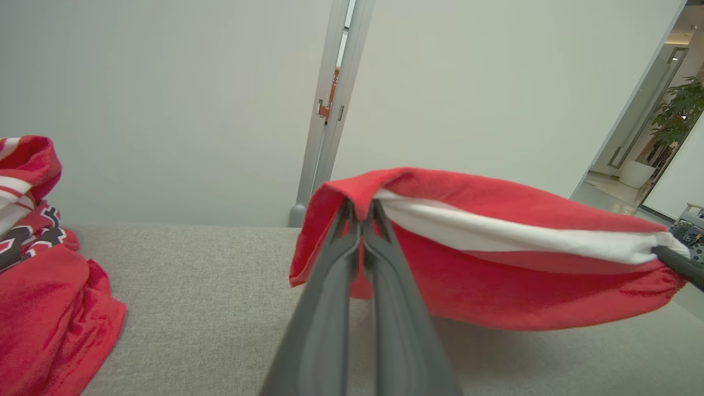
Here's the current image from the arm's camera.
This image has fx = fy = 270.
Q1. Give me the depth of pixel (255,114).
A1. 56.1 cm

Q2. Please compute the straight-line distance between pixel (225,302) and pixel (255,114).
A2. 42.4 cm

Q3. Is pixel (182,164) further back in the scene than pixel (225,302)? True or false?
A3. True

Q4. camera to pixel (236,16) distance pls
A4. 47.4 cm

Q5. Pixel (65,304) is how far from pixel (631,62)?
A5. 133.4 cm

Q6. Given 140 cm, is pixel (369,71) nearer the camera than that? True or false?
A6. True

Q7. Guess how far pixel (65,304) is from the lens.
A7. 17.0 cm

